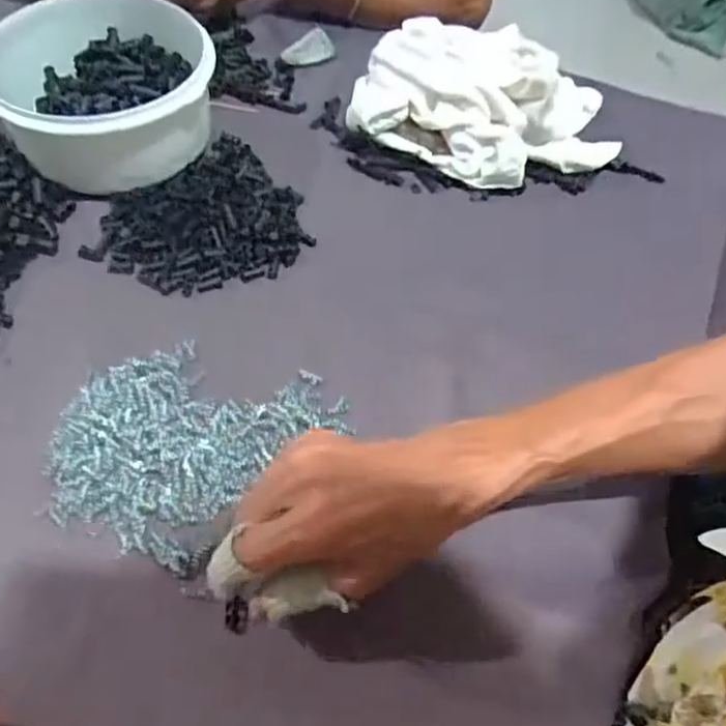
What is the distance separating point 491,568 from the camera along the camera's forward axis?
0.374 m

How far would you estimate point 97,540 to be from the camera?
0.367m

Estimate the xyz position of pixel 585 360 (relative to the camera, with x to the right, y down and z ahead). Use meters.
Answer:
(0.152, -0.001, 0.465)

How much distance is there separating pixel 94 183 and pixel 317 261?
0.577 ft

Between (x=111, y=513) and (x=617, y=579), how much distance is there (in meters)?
0.275

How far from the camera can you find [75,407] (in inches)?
15.61

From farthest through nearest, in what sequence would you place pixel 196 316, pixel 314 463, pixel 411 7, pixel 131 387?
pixel 411 7 → pixel 196 316 → pixel 131 387 → pixel 314 463

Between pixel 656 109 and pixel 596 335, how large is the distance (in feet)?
0.784

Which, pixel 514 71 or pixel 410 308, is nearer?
pixel 410 308

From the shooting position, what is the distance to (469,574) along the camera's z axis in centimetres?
37.2

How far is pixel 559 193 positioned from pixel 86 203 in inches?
14.41

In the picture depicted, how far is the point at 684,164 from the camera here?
55.5 centimetres

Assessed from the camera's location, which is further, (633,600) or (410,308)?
(410,308)

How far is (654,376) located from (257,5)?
530 mm

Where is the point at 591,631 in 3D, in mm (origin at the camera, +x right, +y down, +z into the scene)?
(118, 138, 349)

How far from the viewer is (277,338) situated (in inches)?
17.79

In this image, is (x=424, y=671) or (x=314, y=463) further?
(x=424, y=671)

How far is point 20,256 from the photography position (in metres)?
0.462

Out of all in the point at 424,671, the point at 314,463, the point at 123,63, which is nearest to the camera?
the point at 314,463

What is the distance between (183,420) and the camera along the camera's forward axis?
40.0 cm

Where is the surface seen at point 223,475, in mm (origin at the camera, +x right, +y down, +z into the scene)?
(-80, 64, 384)

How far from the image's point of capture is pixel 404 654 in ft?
1.139

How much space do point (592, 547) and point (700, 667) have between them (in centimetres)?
7.9
